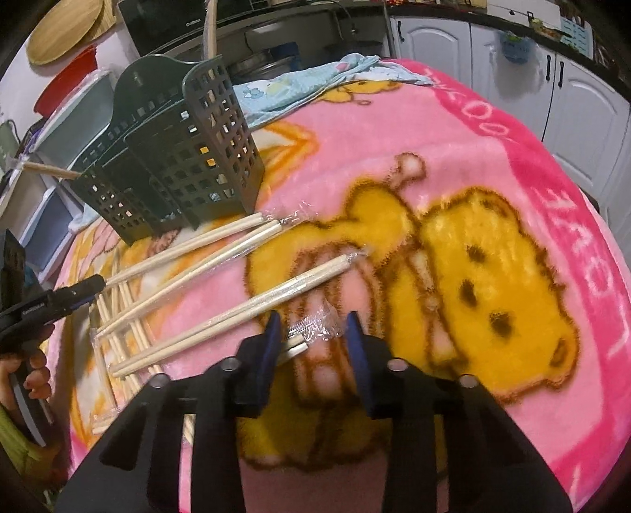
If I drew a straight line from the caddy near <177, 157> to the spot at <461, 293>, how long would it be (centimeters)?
Roughly 19.8 cm in a straight line.
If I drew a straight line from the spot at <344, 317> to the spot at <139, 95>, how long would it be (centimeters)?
Roughly 25.9 cm in a straight line.
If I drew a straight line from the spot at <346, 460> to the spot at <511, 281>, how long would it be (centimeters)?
Roughly 13.1 cm in a straight line.
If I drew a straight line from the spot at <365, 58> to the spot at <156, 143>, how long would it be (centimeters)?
Roughly 48.9 cm in a straight line.
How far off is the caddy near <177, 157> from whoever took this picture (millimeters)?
138 mm or so.
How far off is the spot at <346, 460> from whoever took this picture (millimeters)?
83 mm or so.
